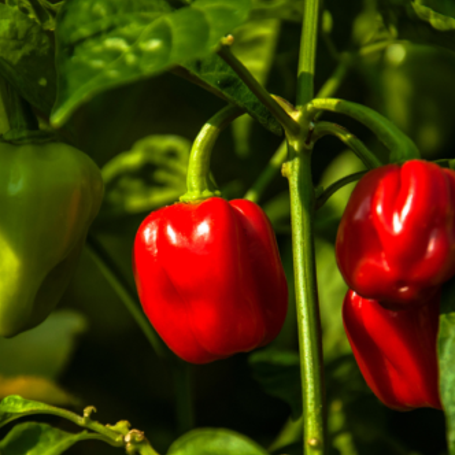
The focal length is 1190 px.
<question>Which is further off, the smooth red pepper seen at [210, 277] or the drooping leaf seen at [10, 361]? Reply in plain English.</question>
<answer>Of the smooth red pepper seen at [210, 277] and the drooping leaf seen at [10, 361], the camera is farther from the drooping leaf.</answer>
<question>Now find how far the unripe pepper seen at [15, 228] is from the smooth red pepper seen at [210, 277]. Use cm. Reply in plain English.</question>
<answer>A straight line from the smooth red pepper seen at [210, 277] to the unripe pepper seen at [15, 228] would be 5.4 centimeters long.</answer>
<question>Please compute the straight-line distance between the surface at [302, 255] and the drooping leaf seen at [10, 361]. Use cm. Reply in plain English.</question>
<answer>Measured in 3D, the distance from the surface at [302, 255] to the drooping leaf seen at [10, 361] is 15.1 centimeters.</answer>
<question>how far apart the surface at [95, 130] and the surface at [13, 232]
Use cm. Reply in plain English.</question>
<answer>Measured in 3D, the distance from the surface at [95, 130] to the surface at [13, 232] is 13.3 centimeters.</answer>
